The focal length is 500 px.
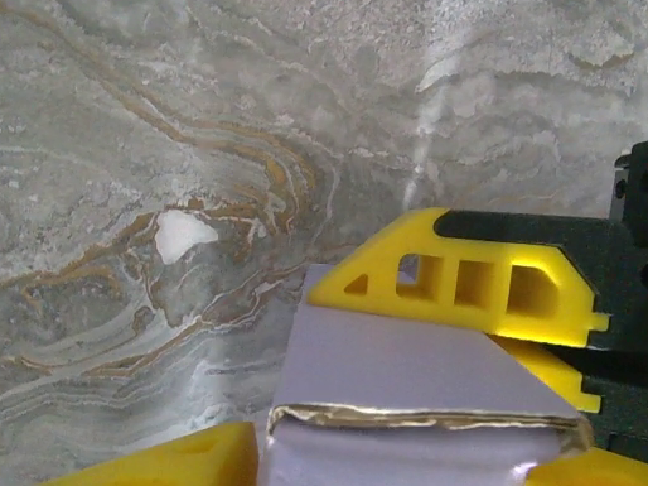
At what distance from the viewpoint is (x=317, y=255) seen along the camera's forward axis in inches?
7.88

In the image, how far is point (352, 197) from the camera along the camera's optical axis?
0.661 ft

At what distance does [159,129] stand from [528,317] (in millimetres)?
140

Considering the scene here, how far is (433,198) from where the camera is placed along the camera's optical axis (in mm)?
212

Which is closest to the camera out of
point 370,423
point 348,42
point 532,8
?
point 370,423

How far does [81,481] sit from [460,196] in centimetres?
18.2

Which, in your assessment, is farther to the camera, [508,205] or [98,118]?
[508,205]

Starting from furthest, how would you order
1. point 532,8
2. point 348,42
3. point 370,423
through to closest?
1. point 532,8
2. point 348,42
3. point 370,423

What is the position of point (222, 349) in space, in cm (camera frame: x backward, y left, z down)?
(-19.4, 3.9, 4.1)

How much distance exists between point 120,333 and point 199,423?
4.7cm

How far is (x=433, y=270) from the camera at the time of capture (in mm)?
107

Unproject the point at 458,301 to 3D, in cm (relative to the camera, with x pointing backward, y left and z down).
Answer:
(-10.5, -2.9, 1.2)

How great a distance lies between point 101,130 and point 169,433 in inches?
4.48

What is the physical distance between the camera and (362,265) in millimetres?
111

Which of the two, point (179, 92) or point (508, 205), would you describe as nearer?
point (179, 92)

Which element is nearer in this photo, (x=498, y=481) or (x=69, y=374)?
(x=498, y=481)

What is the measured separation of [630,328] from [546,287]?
18mm

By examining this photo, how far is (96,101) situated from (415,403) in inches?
6.17

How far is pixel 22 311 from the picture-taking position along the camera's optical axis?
0.17 metres

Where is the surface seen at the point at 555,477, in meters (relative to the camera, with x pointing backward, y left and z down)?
(-0.063, -0.031, 0.032)

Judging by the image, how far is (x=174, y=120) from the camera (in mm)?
180

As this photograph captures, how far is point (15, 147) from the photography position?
6.61 inches

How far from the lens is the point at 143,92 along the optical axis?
17.6cm
